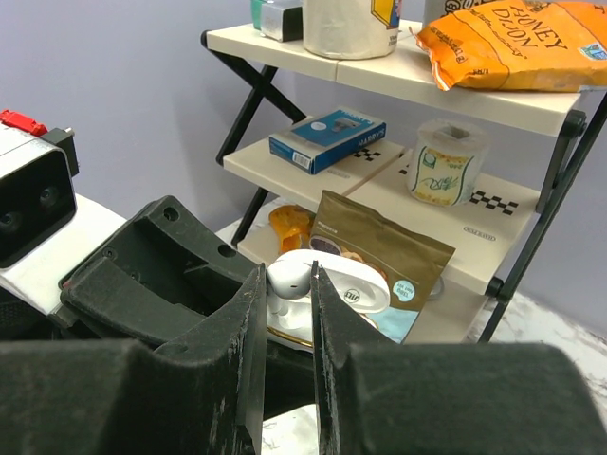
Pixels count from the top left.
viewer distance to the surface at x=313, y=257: 15.2 cm
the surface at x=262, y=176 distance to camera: 61.0 cm
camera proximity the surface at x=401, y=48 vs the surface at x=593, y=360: the surface at x=401, y=48
